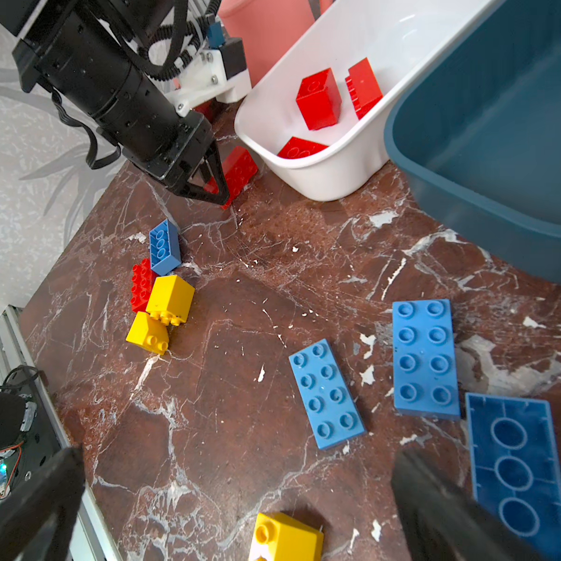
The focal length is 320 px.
Query: Which is closer to the tips of the gripper's fingers, the blue brick at (334, 417) or the yellow brick at (169, 305)?
Result: the blue brick
Query: Which lateral direction should the end effector move to get clear of the white container at (396, 32)?
Result: left
Query: The white container at (396, 32) is the goal: which vertical direction on screen gets the yellow brick at (169, 305) there?
Result: up
Query: Thinking about the blue brick at (334, 417), would the white container at (396, 32) need to go farther away from the camera or closer to the camera to end up in the same spot?
Result: closer
